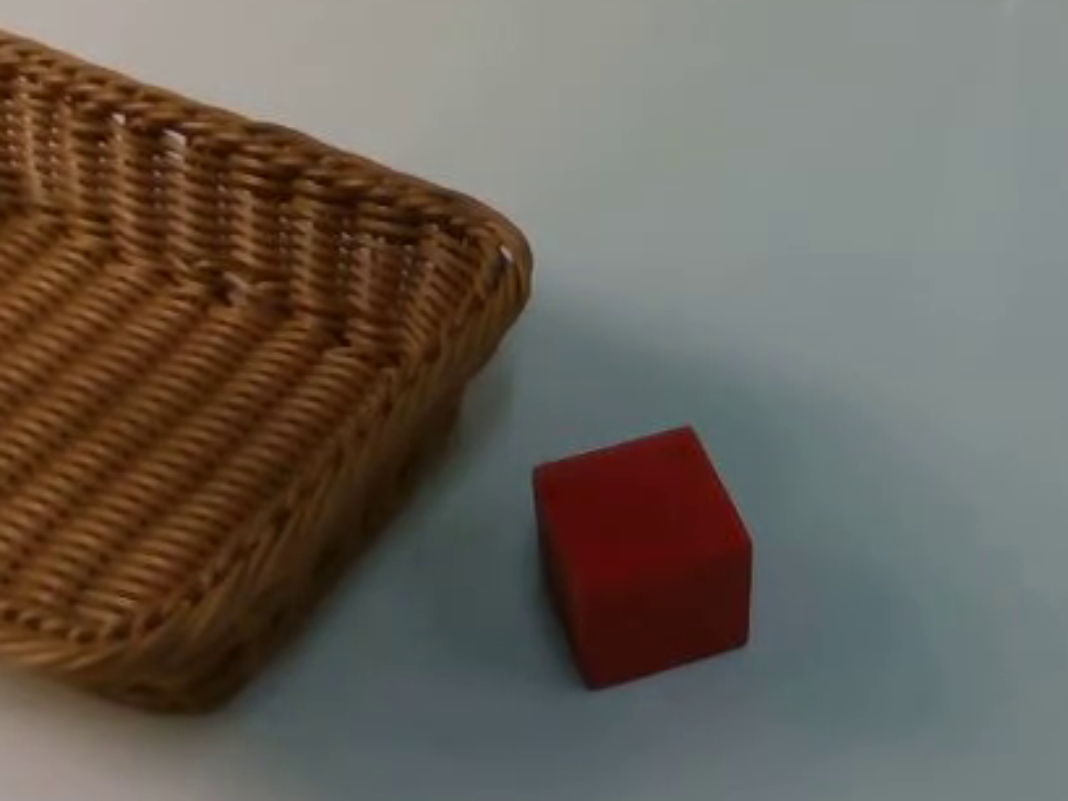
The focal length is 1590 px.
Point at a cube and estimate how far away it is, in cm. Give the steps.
Location: (643, 554)
Endpoints: (616, 443), (676, 665)
Size in pixels = √((676 - 616)² + (665 - 443)²) = 230 px
Real size ≈ 6.7 cm
Depth = focal length × real size / size in pixels = 1590 × 6.7 / 230 = 46.3 cm
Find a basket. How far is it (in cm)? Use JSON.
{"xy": [233, 144], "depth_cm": 52.2}
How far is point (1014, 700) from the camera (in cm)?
46.0
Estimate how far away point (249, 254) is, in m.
0.545
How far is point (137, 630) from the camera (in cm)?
40.5
